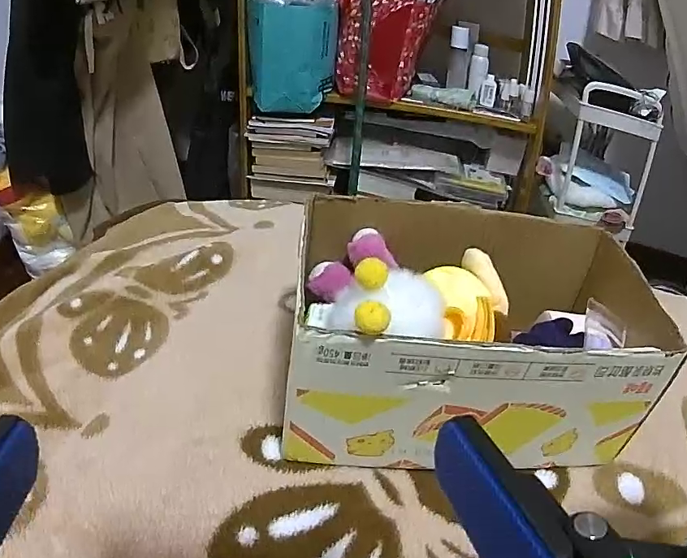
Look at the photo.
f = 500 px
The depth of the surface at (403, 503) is 282 millimetres.
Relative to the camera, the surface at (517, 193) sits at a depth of 1155 millimetres.
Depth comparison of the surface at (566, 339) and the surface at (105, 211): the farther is the surface at (105, 211).
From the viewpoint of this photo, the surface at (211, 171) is 1187 millimetres away.
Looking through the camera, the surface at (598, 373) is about 252 millimetres away.
